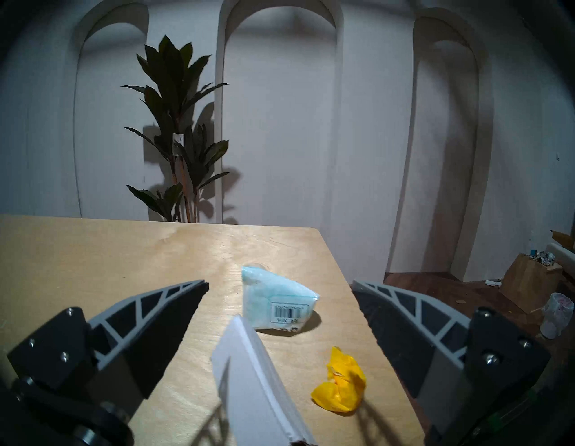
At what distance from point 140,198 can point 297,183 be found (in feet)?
3.416

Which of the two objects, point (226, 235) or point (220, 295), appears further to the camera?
point (226, 235)

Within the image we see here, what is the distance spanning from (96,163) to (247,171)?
4.189 feet

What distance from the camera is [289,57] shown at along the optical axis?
55.74 inches

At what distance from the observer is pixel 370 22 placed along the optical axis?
1181 millimetres

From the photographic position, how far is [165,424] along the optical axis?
0.399ft

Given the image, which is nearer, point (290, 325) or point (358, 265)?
point (290, 325)

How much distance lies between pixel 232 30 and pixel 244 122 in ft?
2.235

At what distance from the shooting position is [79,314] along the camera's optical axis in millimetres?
53

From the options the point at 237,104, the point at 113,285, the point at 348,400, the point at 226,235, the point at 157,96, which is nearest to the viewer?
the point at 348,400

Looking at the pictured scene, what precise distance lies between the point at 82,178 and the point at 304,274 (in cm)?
217.6

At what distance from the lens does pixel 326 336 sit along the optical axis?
22.3 cm

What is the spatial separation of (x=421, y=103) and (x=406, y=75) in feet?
1.114

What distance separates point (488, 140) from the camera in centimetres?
148.4

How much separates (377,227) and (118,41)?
2.484m

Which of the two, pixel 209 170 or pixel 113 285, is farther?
pixel 209 170

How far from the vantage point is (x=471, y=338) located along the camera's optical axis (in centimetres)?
5.2

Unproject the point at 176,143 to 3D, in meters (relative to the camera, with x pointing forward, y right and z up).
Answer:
(1.193, -0.602, 0.440)

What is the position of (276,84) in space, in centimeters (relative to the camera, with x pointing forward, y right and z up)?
(146.5, -3.9, 96.4)

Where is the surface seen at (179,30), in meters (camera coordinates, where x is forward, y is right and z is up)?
(1.188, -0.675, 1.249)

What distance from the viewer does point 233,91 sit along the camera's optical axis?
58.31 inches

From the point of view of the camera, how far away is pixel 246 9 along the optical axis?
1320 mm

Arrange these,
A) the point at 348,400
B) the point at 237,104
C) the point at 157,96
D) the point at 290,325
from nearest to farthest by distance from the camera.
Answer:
1. the point at 348,400
2. the point at 290,325
3. the point at 157,96
4. the point at 237,104
